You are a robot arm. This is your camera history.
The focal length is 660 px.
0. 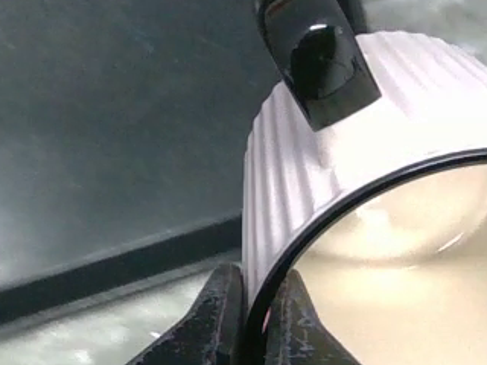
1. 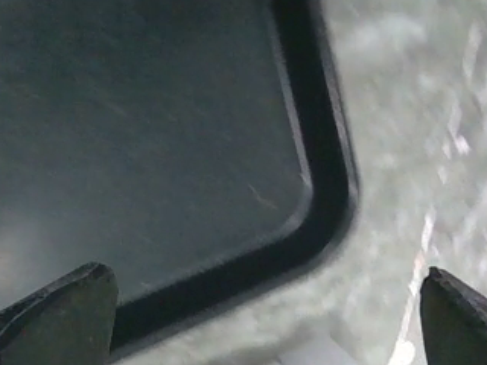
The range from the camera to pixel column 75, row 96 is 27.5 centimetres.
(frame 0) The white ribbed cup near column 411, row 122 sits 12.1 centimetres from the camera.
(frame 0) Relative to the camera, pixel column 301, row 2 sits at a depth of 10.7 centimetres.
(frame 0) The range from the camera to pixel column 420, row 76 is 13.9 centimetres.
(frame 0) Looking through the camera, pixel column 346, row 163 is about 11.7 centimetres away.
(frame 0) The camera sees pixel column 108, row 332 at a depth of 30.8 centimetres.
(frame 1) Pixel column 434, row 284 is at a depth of 13.4 centimetres.
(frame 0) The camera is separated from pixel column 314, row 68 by 11.1 centimetres.
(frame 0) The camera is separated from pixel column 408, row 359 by 16.6 centimetres.
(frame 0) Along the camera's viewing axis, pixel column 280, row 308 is 11.1 centimetres out.
